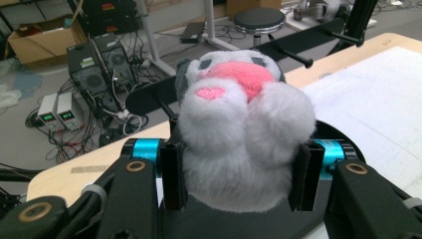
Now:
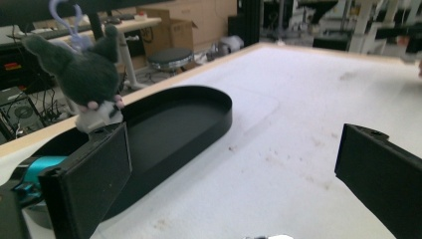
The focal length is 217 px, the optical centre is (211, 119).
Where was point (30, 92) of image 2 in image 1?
[119, 32]
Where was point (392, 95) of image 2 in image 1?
out of view
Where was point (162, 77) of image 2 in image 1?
[240, 33]
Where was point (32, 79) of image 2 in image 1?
[122, 20]
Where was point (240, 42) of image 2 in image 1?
[341, 0]
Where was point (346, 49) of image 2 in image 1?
out of view
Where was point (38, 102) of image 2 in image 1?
[125, 44]
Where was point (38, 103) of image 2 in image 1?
[125, 45]
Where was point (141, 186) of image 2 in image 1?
out of view
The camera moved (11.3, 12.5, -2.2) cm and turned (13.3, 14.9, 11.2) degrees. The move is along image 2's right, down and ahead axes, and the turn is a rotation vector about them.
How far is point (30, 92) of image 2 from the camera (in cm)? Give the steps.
Match in image 1: (119, 32)
Lens distortion: small
With the camera's turn undone = (119, 32) rotated by (-13.3, -14.9, -11.2) degrees = (38, 104)
Disparity in y = 104 - 92 = 12 px
Pixels from centre = 104 - 119 = -15 px
Depth = (focal length * move down - pixels from centre * move ahead) / disparity = (217 * 12.5 - (-15) * (-2.2)) / 12 = (2712.5 - 33) / 12 = 2679.5 / 12 = 223.3 cm
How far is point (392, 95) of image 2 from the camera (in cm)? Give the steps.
Match in image 1: out of view, so can't triangulate
Depth by eye ≈ 38.5 cm
